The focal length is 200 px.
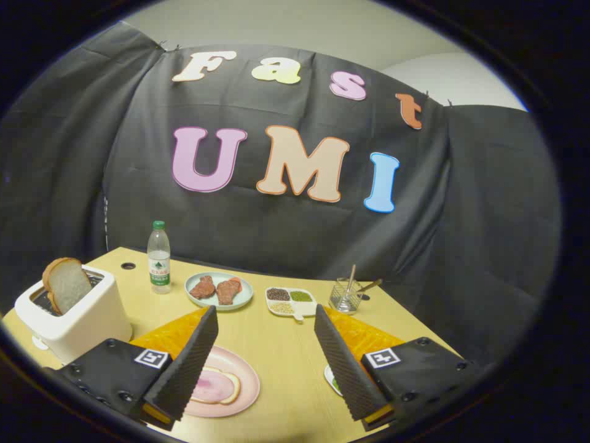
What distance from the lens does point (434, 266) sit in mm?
939

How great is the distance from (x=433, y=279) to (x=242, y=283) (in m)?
1.048

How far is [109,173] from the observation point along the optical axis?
0.646m

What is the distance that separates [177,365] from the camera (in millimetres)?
53

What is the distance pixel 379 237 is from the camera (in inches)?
36.25

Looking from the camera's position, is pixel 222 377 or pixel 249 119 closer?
pixel 222 377

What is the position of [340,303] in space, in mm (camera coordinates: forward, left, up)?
(566, -146, -288)

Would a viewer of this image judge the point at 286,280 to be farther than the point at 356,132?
No

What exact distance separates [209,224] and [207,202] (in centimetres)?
11.0

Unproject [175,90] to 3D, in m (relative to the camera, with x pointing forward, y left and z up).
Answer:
(0.650, 0.556, 0.758)

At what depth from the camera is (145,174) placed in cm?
70.6

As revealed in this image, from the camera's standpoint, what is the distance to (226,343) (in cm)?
34.3

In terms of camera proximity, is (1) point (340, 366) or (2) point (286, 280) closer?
(1) point (340, 366)

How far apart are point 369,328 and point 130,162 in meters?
1.066

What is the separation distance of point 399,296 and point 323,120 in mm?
1128

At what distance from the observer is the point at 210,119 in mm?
723

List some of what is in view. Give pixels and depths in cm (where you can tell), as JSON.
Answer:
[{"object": "white toaster", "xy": [74, 314]}, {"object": "pink plate", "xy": [250, 386]}, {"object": "wooden table", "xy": [274, 357], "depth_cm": 33.0}, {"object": "water bottle", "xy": [158, 258]}]

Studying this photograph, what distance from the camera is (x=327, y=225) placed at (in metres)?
0.894
